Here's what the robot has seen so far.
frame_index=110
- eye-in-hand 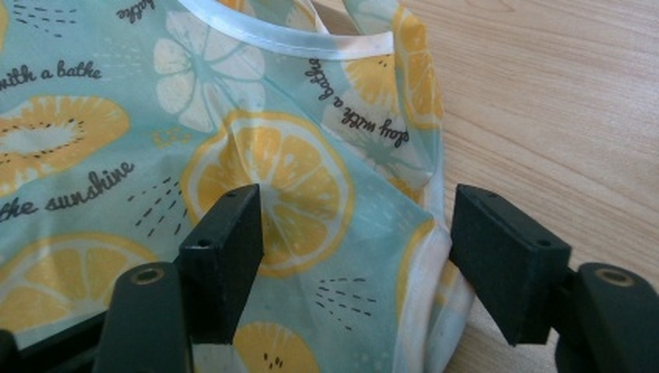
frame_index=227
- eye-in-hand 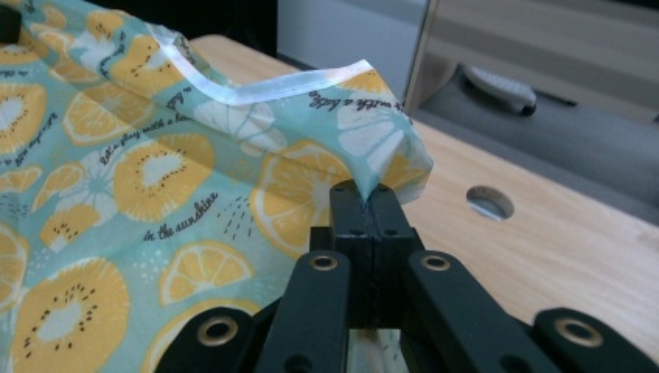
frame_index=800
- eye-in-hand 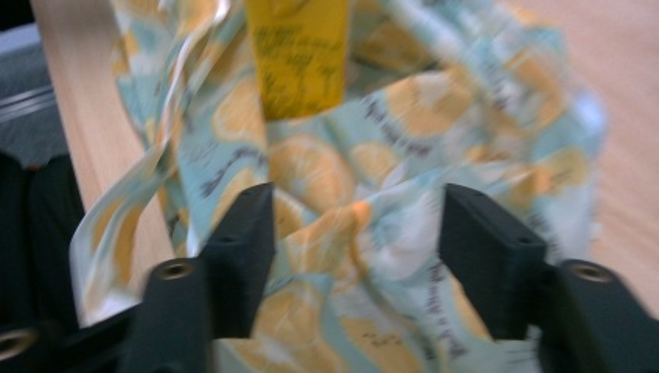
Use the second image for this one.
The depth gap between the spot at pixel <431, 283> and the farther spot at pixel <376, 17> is 1283 millimeters.
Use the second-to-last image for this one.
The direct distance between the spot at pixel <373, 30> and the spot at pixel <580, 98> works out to 785 millimeters.
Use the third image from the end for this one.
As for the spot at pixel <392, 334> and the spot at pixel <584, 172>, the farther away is the spot at pixel <584, 172>.
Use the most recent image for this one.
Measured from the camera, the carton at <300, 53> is 148 millimeters away.
